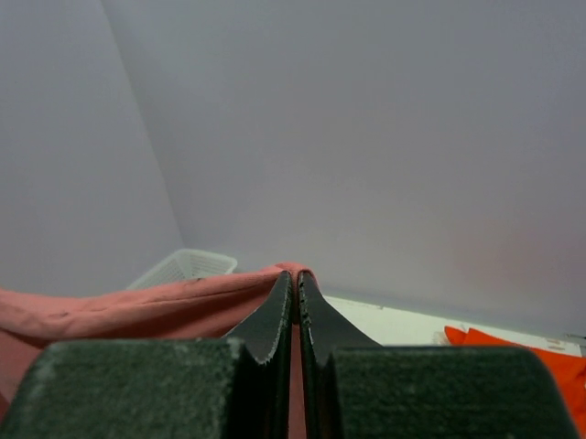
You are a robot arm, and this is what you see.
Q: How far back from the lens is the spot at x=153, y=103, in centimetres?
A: 101.2
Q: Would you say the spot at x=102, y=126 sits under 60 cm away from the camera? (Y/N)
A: N
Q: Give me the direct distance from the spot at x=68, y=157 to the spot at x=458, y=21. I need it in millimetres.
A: 920
